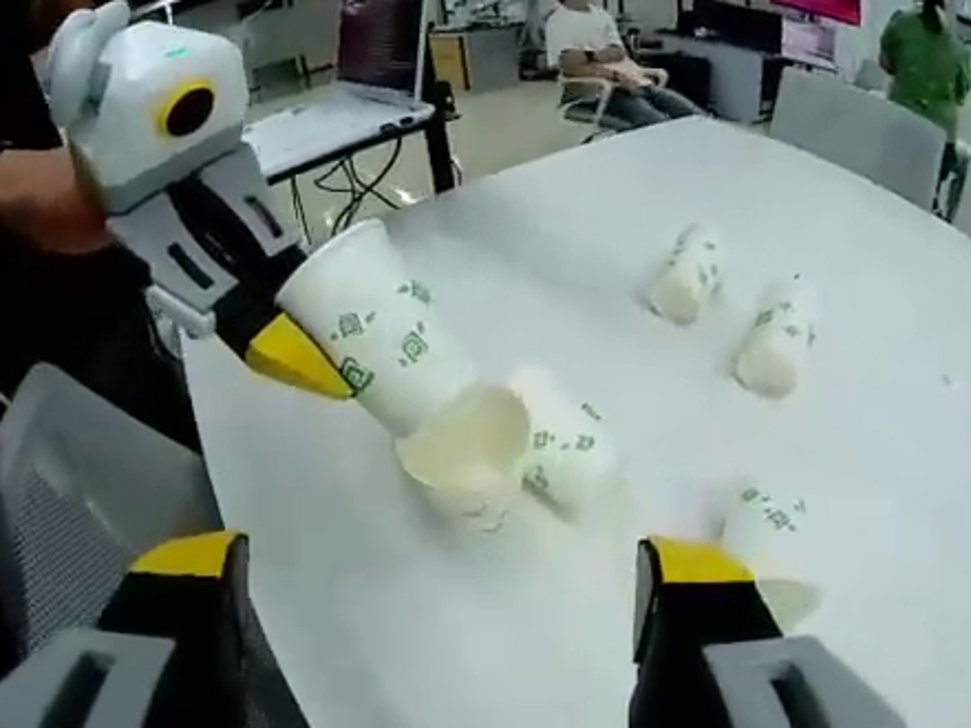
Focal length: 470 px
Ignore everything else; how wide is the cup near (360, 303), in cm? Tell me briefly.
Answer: Edge to edge, the cup near (360, 303) spans 5.1 centimeters.
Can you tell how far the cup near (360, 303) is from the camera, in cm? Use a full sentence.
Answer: Judging by eye, the cup near (360, 303) is 18.2 centimeters from the camera.
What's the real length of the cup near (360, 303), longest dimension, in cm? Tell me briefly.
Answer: Lengthwise, the cup near (360, 303) comes in at around 8.2 centimeters.
